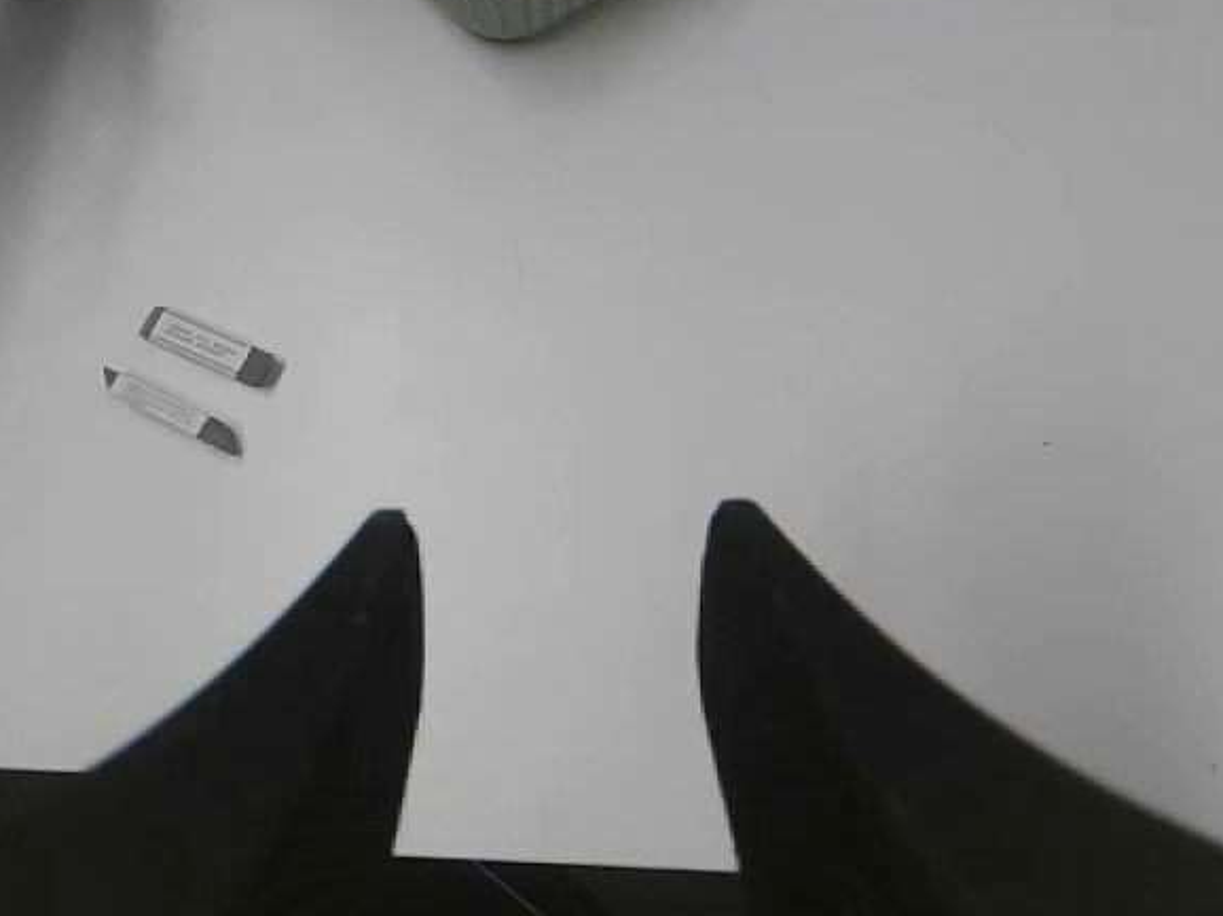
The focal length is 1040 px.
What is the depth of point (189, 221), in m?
0.47
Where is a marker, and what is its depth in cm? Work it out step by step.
Pixel: (130, 388)
Edges: (104, 378), (240, 443)
Apparent size = sqrt((240 - 104)^2 + (443 - 378)^2) = 151 px
True size: about 6.2 cm
Depth = focal length * true size / apparent size = 1040 * 6.2 / 151 = 42.7 cm
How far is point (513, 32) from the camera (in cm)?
46.8
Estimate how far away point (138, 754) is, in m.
0.07
